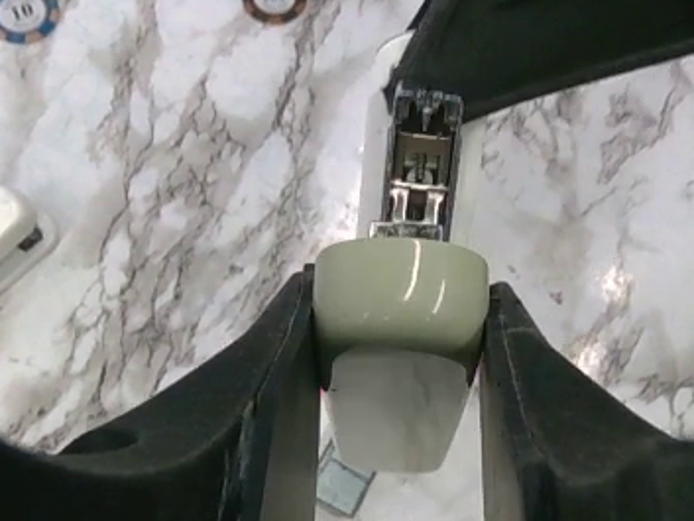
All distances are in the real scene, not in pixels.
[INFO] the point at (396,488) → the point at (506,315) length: 30.8 cm.
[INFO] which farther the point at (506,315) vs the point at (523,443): The point at (506,315).
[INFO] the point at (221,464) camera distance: 7.8 cm.
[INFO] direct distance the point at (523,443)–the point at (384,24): 43.8 cm.
